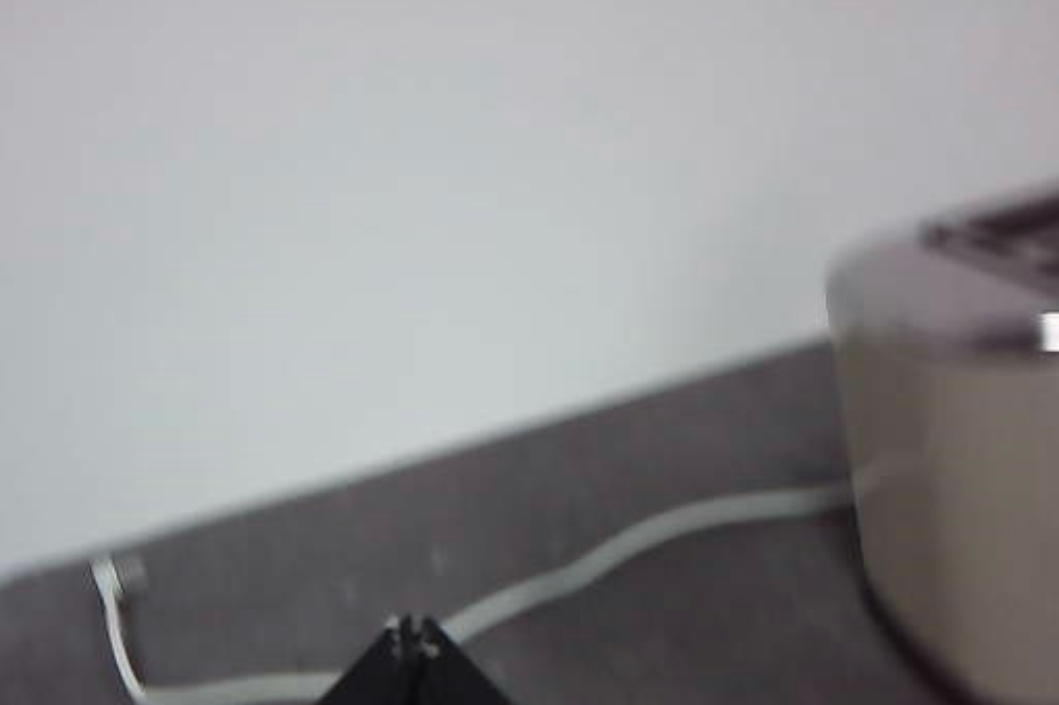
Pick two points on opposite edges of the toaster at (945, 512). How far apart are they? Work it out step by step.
Real size ≈ 19.1 cm
Endpoints: (945, 217), (945, 679)
Apparent size = 679 − 217 = 462 px
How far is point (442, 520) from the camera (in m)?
0.686
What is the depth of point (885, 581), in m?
0.431
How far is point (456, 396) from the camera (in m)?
0.788
